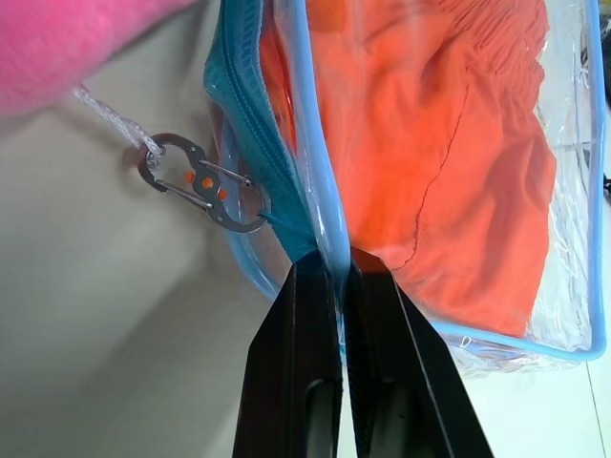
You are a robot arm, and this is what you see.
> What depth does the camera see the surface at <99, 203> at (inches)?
Looks like 4 inches.
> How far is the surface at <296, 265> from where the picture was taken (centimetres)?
It's about 8 centimetres away.
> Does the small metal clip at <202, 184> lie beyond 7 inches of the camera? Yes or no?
No.
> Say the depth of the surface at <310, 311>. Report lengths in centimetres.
It's about 7 centimetres away.
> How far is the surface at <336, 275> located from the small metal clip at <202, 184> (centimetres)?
Around 4 centimetres.
